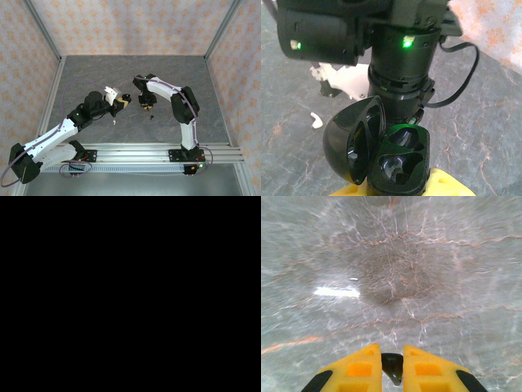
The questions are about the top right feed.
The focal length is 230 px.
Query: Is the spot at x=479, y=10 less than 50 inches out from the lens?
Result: Yes.
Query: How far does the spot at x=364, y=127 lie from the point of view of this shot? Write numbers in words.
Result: Three inches.
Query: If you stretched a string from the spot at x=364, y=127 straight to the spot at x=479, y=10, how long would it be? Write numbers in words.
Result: Twenty-seven inches.
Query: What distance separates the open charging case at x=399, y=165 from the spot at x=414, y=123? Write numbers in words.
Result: Seven inches.
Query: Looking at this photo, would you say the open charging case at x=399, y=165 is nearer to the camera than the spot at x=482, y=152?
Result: Yes.
